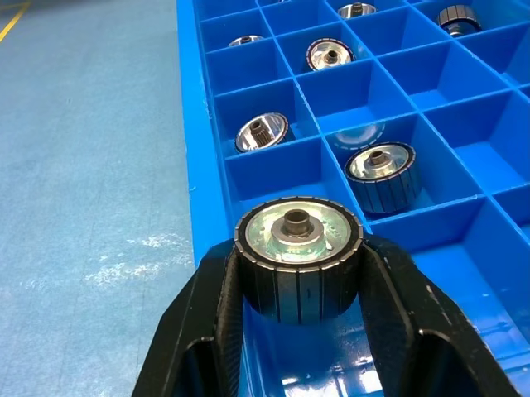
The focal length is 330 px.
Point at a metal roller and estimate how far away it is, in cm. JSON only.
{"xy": [296, 243], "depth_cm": 9.3}
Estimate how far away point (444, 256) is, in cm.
14.9
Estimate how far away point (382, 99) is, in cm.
19.8
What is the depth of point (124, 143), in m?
0.24
